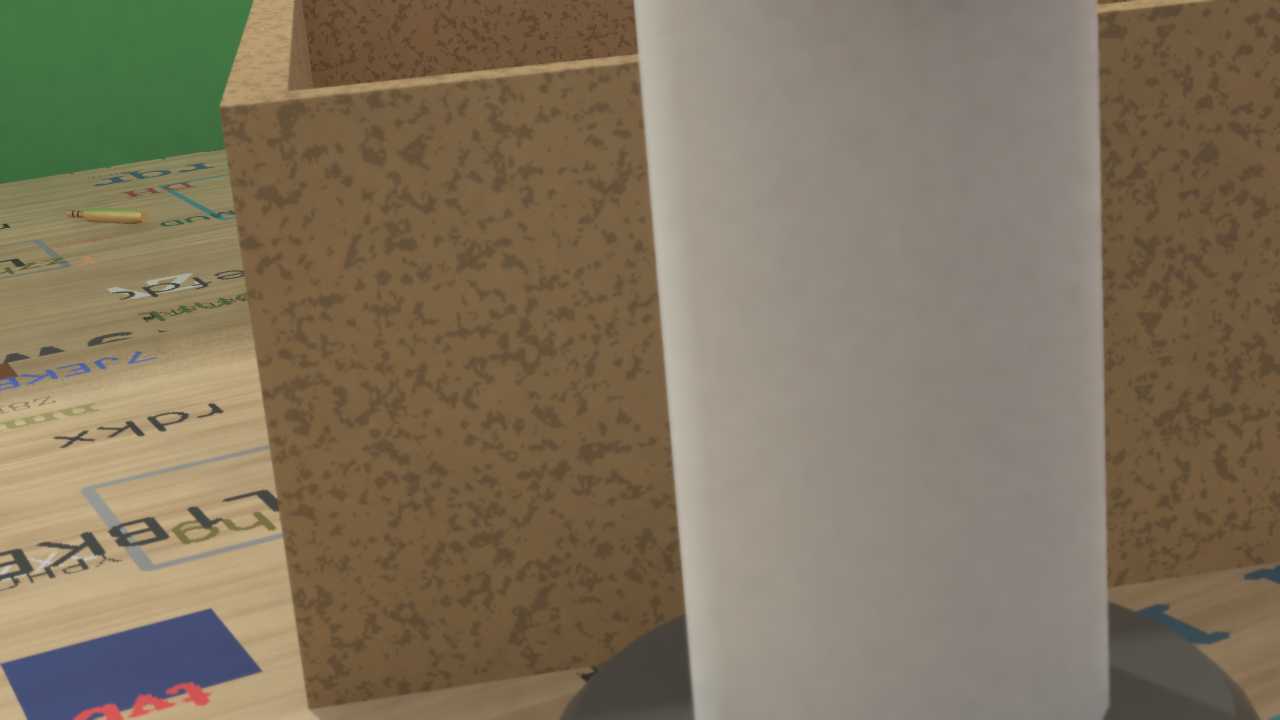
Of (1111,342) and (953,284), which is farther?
(1111,342)

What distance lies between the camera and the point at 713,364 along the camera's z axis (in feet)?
0.81

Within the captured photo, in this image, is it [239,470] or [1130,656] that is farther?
[239,470]

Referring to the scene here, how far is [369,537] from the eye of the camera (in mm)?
366

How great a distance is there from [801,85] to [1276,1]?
0.18 meters

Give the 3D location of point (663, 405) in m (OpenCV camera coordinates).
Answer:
(0.005, 0.009, 0.369)

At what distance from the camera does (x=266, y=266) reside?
0.35m

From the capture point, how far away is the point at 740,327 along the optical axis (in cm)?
24.1

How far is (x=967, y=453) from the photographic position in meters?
0.24

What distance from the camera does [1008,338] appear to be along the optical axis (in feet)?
0.78

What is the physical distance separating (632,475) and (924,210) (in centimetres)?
15.3

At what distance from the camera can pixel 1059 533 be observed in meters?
0.25

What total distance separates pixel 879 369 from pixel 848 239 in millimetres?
17

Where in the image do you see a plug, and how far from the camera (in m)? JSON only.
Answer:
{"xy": [109, 215], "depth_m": 0.879}

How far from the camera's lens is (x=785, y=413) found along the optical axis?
24.0cm

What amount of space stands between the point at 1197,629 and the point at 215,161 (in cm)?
75.8

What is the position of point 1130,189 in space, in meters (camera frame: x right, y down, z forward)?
(0.097, -0.034, 0.374)
